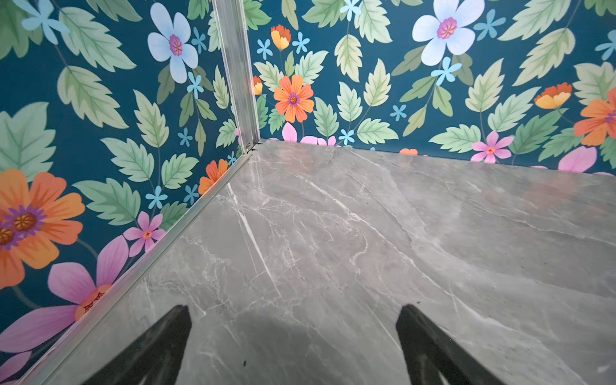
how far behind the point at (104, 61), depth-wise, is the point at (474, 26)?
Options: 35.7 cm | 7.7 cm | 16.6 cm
7.7 cm
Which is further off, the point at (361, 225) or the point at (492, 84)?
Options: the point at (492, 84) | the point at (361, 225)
the point at (492, 84)
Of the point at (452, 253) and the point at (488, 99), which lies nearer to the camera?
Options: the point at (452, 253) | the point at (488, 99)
the point at (452, 253)
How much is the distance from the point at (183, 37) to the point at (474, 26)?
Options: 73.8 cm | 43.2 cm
43.2 cm
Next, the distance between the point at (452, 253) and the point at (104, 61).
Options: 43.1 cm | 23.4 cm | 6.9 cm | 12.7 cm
43.1 cm
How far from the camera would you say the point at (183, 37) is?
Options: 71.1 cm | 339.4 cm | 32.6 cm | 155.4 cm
32.6 cm
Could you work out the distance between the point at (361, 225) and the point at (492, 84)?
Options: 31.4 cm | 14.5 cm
31.4 cm
